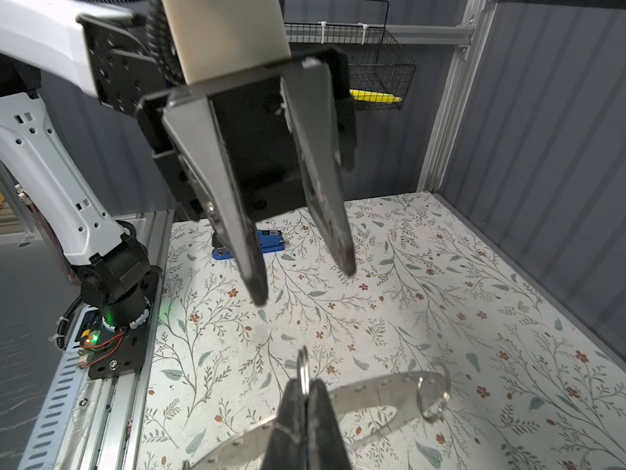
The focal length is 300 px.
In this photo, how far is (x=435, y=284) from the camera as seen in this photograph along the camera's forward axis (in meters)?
0.60

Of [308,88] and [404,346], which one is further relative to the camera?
[404,346]

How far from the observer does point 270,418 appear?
0.40 m

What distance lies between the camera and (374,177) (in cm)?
85.8

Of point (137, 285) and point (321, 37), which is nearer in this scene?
point (137, 285)

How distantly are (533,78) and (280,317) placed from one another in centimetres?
65.1

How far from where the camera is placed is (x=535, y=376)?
1.527ft

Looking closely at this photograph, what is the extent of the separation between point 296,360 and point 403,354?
0.17 metres

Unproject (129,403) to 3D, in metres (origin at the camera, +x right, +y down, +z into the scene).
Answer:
(-0.251, 0.215, 0.411)

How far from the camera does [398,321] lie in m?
0.53

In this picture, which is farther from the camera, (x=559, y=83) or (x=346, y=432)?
(x=559, y=83)

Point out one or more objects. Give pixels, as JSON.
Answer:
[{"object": "small split ring", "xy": [302, 366]}, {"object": "band", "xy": [381, 393]}, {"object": "blue rectangular block", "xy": [267, 242]}]

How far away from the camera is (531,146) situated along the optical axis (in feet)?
2.01

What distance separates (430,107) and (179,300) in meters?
0.73

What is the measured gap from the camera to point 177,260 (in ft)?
2.03

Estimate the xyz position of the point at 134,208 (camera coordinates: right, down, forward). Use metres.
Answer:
(-0.439, -0.060, 0.727)

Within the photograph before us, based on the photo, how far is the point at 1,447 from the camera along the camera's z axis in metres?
0.36

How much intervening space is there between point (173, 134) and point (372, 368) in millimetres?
440
